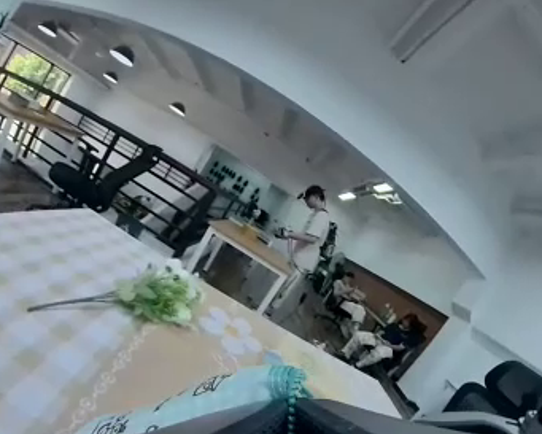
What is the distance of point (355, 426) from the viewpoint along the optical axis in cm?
6.1

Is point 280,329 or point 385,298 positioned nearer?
point 280,329

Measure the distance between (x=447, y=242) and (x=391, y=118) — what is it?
1.775m

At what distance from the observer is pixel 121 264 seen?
513 mm

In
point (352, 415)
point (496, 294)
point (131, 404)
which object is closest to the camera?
point (352, 415)

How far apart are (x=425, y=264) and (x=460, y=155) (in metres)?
2.213

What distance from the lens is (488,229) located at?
2.666 m

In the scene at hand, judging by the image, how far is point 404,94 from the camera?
2654mm

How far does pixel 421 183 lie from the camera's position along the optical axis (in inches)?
104.63

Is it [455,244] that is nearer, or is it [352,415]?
[352,415]

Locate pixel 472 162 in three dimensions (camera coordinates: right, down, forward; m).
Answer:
(2.623, -0.878, 2.684)

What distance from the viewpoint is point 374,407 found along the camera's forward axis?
0.501 meters

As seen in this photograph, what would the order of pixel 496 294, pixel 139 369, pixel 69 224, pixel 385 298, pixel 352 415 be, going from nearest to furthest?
pixel 352 415 < pixel 139 369 < pixel 69 224 < pixel 496 294 < pixel 385 298

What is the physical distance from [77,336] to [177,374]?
0.158m

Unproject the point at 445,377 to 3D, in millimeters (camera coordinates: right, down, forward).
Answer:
(2401, 2036, 2272)

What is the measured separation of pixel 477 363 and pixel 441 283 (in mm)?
1542

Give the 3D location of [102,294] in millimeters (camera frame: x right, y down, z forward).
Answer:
(-306, 123, 371)

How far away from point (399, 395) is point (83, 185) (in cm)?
467.5

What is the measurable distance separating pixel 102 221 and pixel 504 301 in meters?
4.077

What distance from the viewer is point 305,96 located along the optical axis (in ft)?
8.584

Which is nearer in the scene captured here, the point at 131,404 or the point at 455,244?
the point at 131,404

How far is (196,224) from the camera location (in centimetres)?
264.7

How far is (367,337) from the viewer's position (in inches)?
108.59
